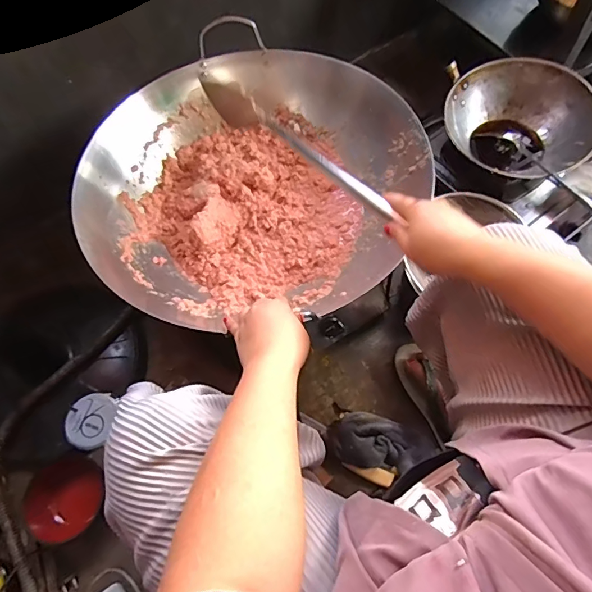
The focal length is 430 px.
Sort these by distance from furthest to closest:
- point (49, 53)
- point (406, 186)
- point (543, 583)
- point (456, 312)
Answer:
point (49, 53), point (406, 186), point (456, 312), point (543, 583)

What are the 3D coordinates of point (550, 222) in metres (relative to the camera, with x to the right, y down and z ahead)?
(0.501, -0.145, 0.857)

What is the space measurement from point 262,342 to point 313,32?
0.98m

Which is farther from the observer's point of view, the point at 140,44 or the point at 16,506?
the point at 140,44

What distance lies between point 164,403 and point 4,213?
0.83m

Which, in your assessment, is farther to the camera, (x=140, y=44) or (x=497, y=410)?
(x=140, y=44)

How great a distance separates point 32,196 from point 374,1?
96.7cm

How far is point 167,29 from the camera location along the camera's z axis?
938 mm

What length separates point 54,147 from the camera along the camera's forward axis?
0.94 metres

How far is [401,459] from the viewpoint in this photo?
78.8 centimetres

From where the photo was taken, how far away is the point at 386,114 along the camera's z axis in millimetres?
786

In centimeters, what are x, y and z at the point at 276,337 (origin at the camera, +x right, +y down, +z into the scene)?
(-2.0, 4.1, 43.4)

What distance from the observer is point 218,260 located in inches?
30.87

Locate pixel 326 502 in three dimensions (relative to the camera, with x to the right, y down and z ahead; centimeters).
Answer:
(2.8, 19.6, 41.1)

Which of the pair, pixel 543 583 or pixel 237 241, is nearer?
pixel 543 583

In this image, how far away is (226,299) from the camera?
0.74 meters

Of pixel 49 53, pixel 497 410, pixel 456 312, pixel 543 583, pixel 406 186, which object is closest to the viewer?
pixel 543 583

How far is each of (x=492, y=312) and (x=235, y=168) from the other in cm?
56.0

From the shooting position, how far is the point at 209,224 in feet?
2.55

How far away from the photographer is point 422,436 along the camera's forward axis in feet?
2.64

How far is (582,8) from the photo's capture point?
0.88 meters

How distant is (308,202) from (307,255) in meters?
0.11

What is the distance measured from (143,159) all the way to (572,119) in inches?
33.81
